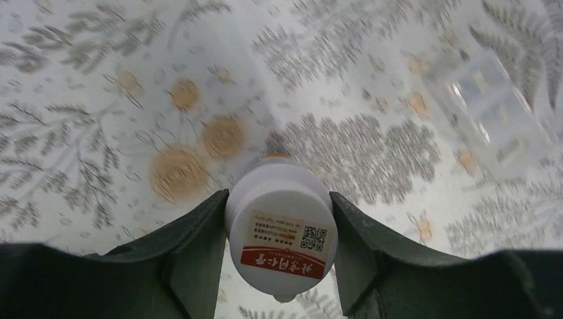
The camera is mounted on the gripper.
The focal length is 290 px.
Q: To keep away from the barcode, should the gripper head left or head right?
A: left
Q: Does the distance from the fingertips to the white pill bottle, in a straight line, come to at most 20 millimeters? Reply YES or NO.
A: NO
